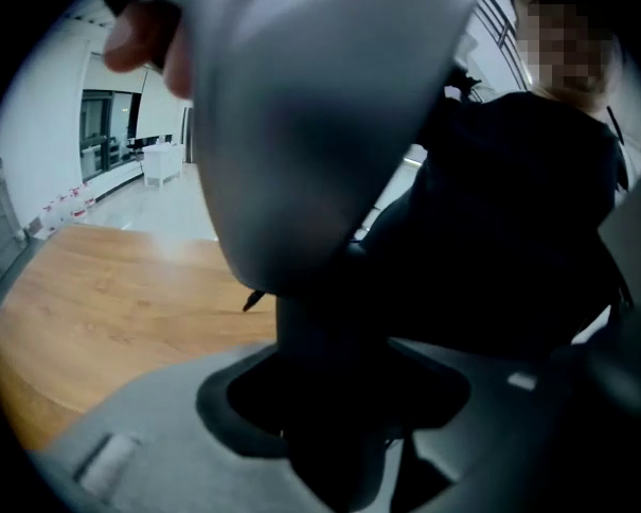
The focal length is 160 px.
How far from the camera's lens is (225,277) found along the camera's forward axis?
410 mm

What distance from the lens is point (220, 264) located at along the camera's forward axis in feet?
1.432

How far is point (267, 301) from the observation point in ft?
1.323

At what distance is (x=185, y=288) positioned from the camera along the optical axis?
13.13 inches

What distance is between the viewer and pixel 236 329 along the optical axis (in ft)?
1.040

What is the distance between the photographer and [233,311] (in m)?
0.347

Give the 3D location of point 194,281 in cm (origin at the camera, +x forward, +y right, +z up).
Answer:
(35.9, -33.0, -6.3)

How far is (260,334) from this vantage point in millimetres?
329

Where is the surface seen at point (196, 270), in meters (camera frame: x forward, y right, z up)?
(0.385, -0.344, -0.038)

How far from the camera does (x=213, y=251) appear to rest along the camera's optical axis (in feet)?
1.513

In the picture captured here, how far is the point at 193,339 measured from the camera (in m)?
0.259

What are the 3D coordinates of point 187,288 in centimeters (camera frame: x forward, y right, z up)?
(33.5, -33.5, -7.8)
